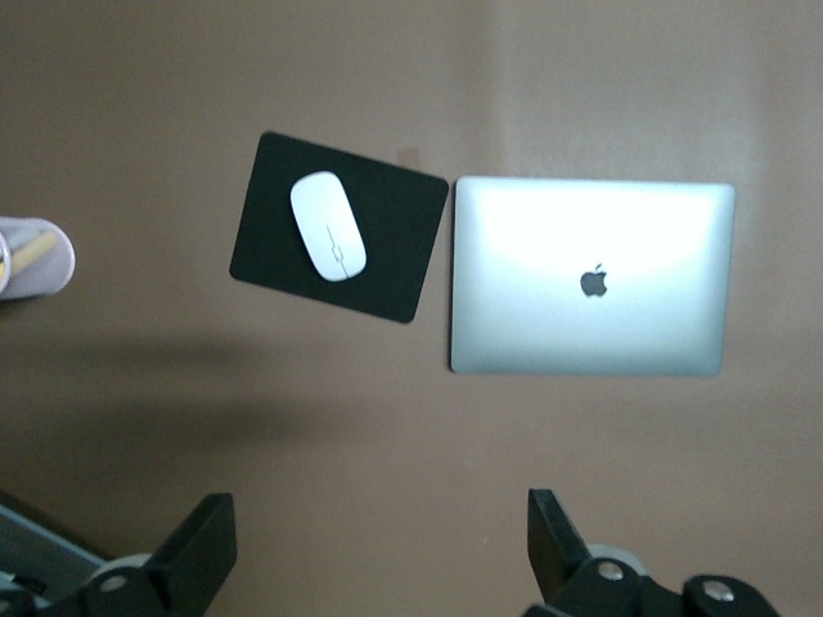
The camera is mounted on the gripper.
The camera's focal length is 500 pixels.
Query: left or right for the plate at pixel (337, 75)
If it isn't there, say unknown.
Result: unknown
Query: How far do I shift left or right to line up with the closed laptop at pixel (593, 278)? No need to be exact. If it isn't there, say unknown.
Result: Right by 20 cm.
